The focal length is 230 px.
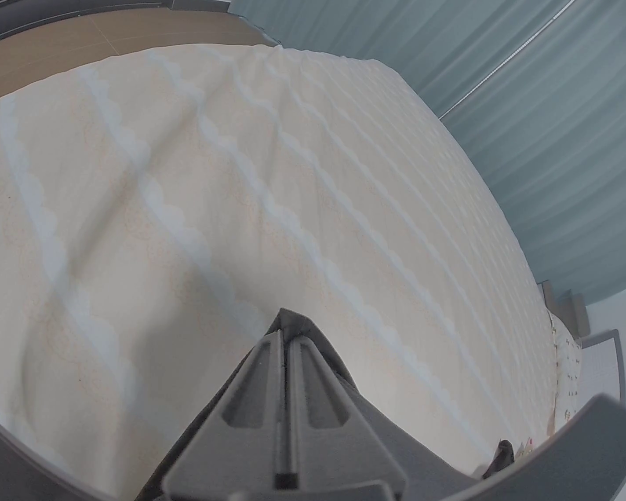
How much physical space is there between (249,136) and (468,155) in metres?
1.328

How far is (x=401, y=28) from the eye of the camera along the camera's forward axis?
817mm

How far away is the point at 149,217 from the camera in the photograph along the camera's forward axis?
0.118 m

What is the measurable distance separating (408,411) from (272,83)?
387 millimetres

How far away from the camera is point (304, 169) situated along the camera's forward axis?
21.5 centimetres

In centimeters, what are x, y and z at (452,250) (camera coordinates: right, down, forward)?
(22.6, 0.5, 34.5)

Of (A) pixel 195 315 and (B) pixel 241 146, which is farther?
(B) pixel 241 146

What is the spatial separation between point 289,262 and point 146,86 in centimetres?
19.9

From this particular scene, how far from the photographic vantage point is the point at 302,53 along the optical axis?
0.334 metres

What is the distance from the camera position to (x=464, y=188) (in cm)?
54.6

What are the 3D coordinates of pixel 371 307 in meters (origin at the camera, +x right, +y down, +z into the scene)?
(0.052, 0.050, 0.201)

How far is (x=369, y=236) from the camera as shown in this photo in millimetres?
235

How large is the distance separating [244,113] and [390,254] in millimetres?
211

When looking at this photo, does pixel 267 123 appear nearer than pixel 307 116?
Yes

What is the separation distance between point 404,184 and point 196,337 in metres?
0.331

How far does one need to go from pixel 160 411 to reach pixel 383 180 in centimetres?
32.4

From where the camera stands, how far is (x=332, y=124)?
0.925ft

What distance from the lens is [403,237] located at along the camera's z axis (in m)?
0.271

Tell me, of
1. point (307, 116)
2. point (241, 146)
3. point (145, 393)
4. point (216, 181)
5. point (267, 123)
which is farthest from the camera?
point (307, 116)

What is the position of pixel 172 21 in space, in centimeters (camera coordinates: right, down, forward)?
(-81.0, -136.9, 79.2)

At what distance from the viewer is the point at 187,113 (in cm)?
15.5

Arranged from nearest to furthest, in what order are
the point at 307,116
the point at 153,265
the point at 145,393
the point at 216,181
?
the point at 145,393, the point at 153,265, the point at 216,181, the point at 307,116

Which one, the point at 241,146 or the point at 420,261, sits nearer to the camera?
the point at 241,146
